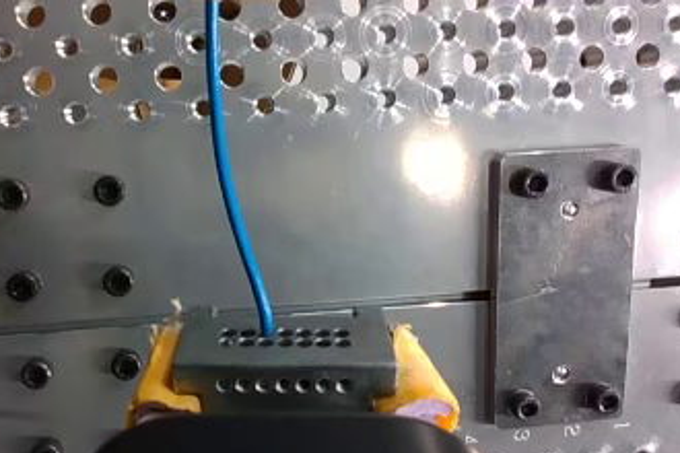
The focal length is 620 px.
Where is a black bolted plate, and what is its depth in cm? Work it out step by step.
Pixel: (567, 281)
Opposite edges: (554, 422), (565, 149)
Apparent size = sqrt((565 - 554)**2 + (422 - 149)**2) = 273 px
Physical size ~ 9.9 cm
Depth = focal length * physical size / apparent size = 620 * 9.9 / 273 = 22.5 cm
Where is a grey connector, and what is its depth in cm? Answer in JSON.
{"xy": [283, 361], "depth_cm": 11.2}
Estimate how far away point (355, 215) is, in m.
0.212
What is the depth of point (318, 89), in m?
0.202
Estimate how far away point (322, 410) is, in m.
0.113
